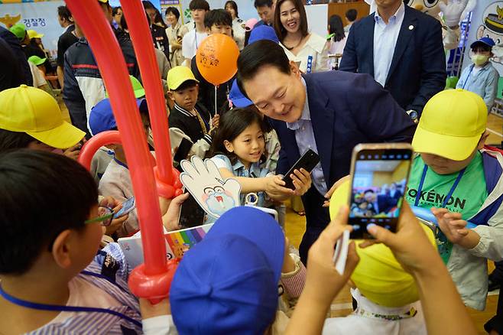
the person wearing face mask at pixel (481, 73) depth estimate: 140.1 inches
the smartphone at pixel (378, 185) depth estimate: 32.5 inches
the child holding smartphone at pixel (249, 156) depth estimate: 70.5 inches
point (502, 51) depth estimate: 164.1 inches
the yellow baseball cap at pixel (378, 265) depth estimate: 37.7 inches
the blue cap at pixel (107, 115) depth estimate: 65.6 inches
